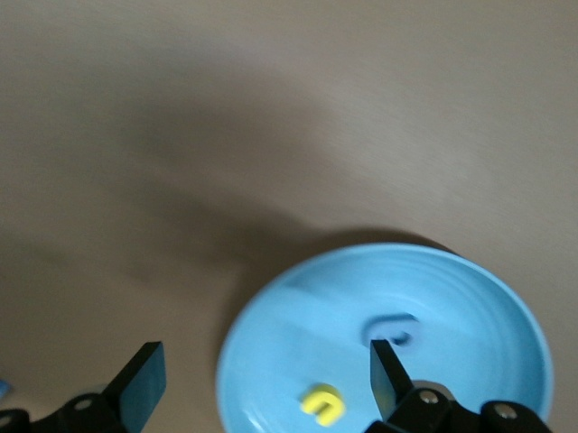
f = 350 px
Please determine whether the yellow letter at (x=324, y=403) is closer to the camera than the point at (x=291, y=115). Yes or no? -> No
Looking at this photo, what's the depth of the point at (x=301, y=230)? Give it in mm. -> 211 mm
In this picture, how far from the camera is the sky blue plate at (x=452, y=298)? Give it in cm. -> 20.8 cm
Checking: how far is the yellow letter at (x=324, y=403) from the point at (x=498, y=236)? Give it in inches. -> 6.1 in
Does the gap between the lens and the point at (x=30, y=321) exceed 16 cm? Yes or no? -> Yes
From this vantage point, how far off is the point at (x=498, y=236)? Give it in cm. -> 20.8 cm
